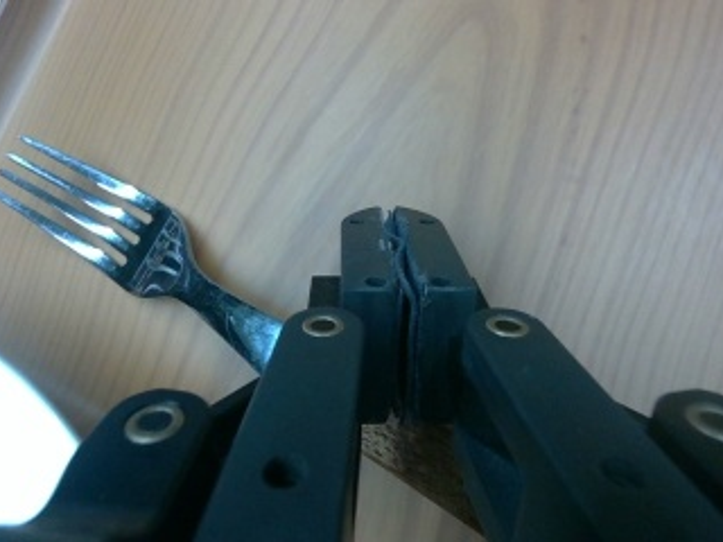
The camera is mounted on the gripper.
1. what depth is point [326, 387] at
I need it in centimeters. Reply in plain English.
Maybe 6.3cm.
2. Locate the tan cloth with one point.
I'd need a view that shows the tan cloth, and this one doesn't.
3. Next: point [538, 224] or the metal fork seen at [141, 240], which is closer to the camera? Reply in plain English.
Point [538, 224], I think.
4. Does point [188, 80] lie farther from the camera than point [414, 245]?
yes
